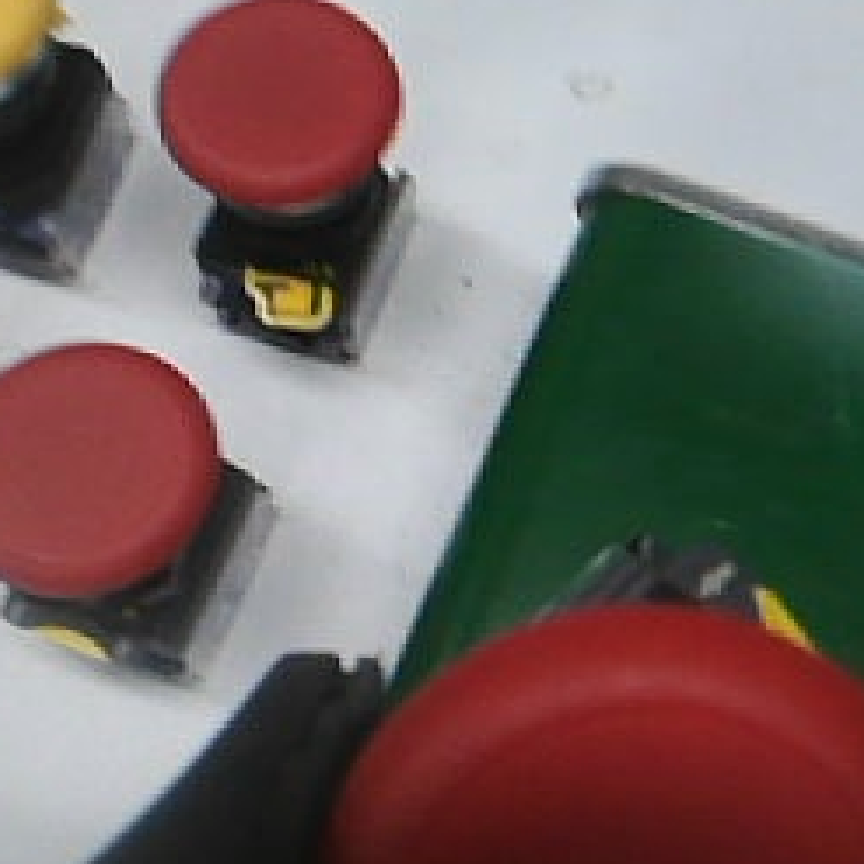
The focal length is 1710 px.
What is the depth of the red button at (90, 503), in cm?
25.9
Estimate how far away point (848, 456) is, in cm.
26.0
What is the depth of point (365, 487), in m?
0.325
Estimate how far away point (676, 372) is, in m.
0.262
